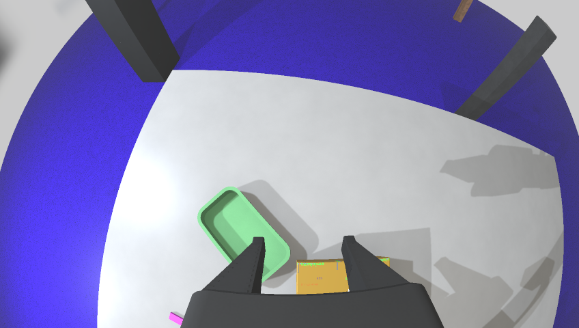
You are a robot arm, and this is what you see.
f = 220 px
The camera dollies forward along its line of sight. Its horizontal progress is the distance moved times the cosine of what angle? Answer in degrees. 69
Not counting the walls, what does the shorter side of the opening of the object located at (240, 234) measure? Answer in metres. 0.054
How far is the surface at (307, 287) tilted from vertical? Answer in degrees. 90
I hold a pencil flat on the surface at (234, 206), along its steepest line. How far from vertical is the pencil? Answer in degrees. 90
